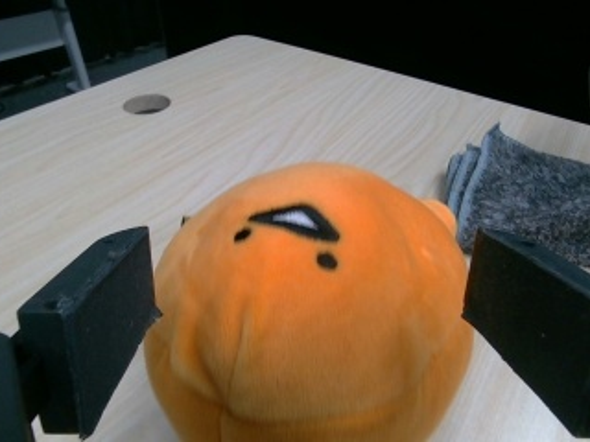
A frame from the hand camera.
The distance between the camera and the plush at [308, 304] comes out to 10 cm.
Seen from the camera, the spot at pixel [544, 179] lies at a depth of 28 cm.
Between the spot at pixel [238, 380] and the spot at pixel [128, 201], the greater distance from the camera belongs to the spot at pixel [128, 201].
